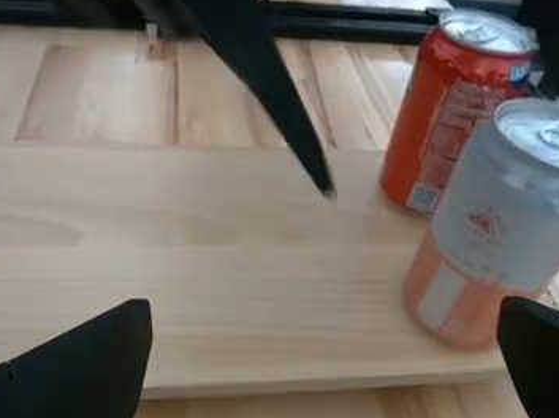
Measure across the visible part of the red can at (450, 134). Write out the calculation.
Physical size ~ 12.7 cm
Opposite edges: (424, 212), (491, 14)
Size in pixels = sqrt((491 - 424)**2 + (212 - 14)**2) = 209 px
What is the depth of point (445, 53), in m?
0.29
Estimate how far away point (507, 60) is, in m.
0.28
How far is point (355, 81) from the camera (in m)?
0.59
